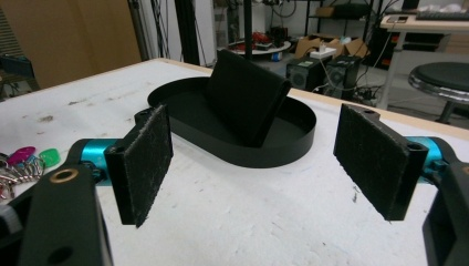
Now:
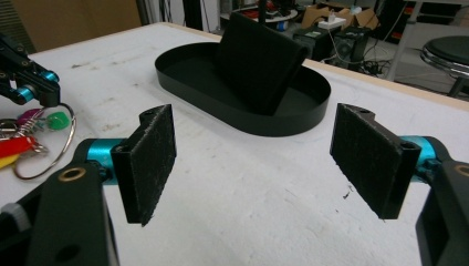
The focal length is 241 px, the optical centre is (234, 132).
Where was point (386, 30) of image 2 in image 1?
[375, 58]
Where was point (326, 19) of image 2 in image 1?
[317, 49]
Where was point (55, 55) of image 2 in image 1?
[54, 93]
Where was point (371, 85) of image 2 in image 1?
hidden
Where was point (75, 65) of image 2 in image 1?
[72, 102]
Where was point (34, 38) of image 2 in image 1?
[38, 76]
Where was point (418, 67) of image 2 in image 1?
[410, 91]
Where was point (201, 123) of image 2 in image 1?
[191, 156]
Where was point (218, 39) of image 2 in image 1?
[210, 73]
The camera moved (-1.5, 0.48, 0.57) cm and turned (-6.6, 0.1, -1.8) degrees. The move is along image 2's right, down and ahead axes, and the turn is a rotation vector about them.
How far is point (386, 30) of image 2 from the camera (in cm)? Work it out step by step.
In image 1: (375, 58)
Lens distortion: small
Without the rotation = (375, 58) rotated by (6.6, -0.1, 1.8) degrees = (383, 31)
Disparity in x = 383 - 386 = -3 px, too small to triangulate
Depth ≈ 228.5 cm
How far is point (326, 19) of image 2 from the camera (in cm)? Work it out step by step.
In image 1: (317, 49)
Lens distortion: small
Without the rotation = (317, 49) rotated by (6.6, -0.1, 1.8) degrees = (324, 19)
Disparity in x = 324 - 326 = -2 px, too small to triangulate
Depth ≈ 166.1 cm
